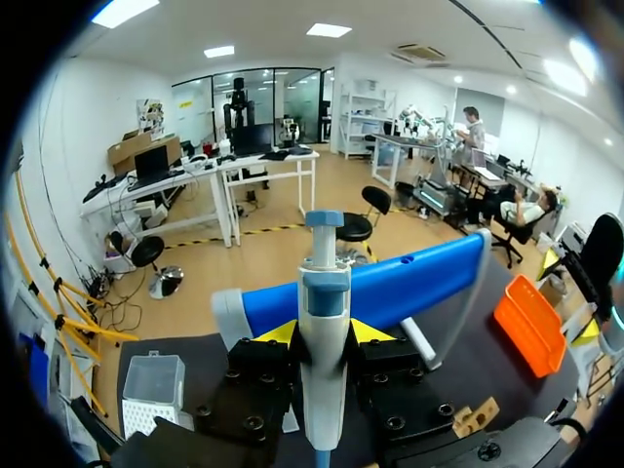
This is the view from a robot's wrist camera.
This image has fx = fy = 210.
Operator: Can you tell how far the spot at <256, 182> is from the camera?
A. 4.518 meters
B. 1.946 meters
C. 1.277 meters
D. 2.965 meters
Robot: D.
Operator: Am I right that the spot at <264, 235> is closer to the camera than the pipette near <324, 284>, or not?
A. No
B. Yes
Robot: A.
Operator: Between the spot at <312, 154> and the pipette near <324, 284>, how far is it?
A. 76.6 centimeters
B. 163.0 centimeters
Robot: B.
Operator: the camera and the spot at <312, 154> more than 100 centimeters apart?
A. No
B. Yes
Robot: B.
